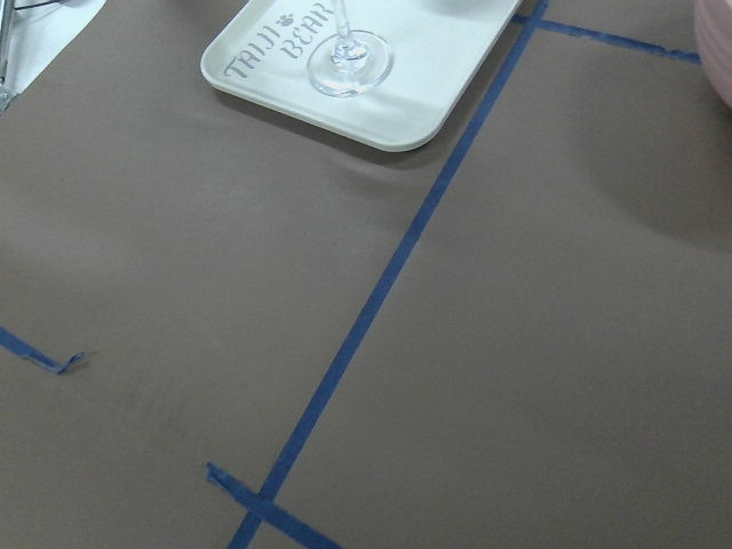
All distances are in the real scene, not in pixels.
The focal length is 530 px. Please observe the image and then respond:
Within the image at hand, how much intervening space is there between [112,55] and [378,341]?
0.382m

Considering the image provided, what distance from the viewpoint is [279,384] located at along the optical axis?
32.9 cm

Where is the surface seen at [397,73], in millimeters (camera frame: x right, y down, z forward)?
(24, -162, 423)

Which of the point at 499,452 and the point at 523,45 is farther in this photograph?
the point at 523,45

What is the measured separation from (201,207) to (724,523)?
0.374m

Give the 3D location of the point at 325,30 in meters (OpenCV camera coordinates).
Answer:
(-0.036, -0.214, 0.459)

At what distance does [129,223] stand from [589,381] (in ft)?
1.107

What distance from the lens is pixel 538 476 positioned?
11.18 inches

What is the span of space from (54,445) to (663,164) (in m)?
0.435

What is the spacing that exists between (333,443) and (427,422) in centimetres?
5.6

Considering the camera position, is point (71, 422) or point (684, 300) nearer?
point (684, 300)

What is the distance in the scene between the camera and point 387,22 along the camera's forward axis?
1.478 ft

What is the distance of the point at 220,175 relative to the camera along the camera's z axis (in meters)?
0.409

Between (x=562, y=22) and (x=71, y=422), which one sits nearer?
(x=71, y=422)

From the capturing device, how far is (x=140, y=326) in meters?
0.363

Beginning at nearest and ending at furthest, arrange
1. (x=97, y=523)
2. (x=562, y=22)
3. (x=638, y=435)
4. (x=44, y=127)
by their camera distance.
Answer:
(x=638, y=435), (x=97, y=523), (x=562, y=22), (x=44, y=127)

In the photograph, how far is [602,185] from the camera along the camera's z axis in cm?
35.2

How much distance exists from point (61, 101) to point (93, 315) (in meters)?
0.227

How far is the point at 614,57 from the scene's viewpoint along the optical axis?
397mm

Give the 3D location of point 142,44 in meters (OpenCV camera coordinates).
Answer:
(-0.208, -0.217, 0.493)

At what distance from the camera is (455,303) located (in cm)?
33.4

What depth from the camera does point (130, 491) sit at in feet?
1.035

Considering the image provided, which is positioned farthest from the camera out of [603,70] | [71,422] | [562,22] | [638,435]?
[562,22]
